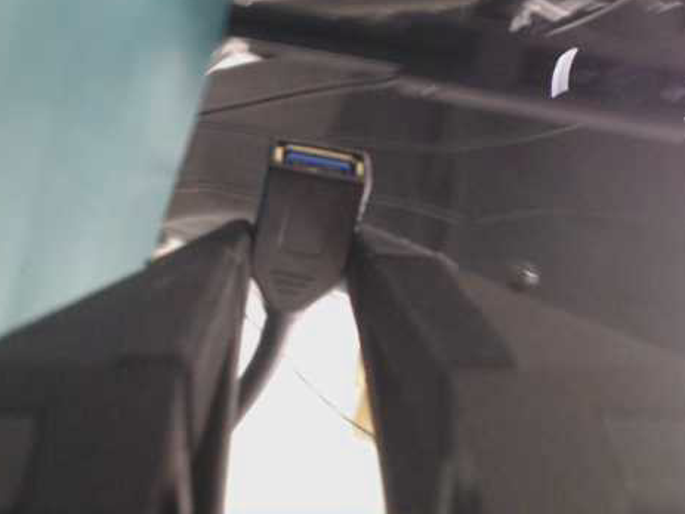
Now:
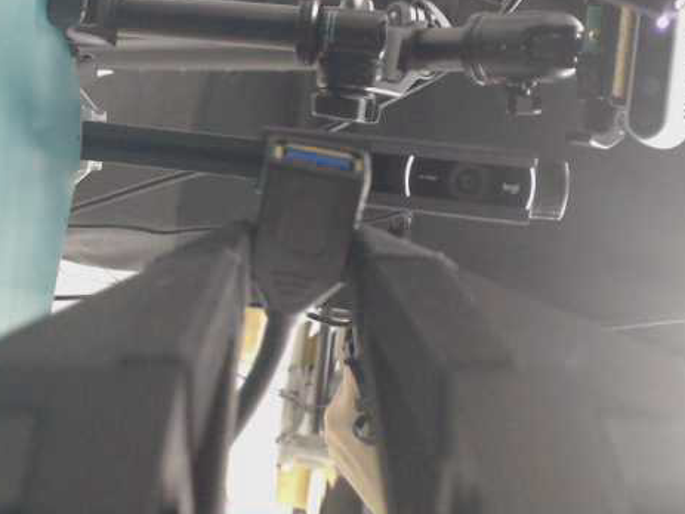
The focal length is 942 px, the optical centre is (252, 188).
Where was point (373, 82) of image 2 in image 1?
out of view
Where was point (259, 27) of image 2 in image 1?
out of view
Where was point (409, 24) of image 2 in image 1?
out of view
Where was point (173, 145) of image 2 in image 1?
[321, 27]
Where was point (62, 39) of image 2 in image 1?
out of view
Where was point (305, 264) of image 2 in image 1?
moved
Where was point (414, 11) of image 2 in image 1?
out of view
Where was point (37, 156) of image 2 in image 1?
[182, 24]
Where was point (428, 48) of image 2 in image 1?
out of view
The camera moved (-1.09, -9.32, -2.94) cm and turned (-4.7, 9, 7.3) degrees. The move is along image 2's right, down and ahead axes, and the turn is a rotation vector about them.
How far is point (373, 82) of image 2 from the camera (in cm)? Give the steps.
Match in image 1: out of view, so can't triangulate
Depth by eye: about 50.7 cm
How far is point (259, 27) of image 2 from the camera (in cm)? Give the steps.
Match in image 1: out of view, so can't triangulate
Depth by eye: about 51.1 cm
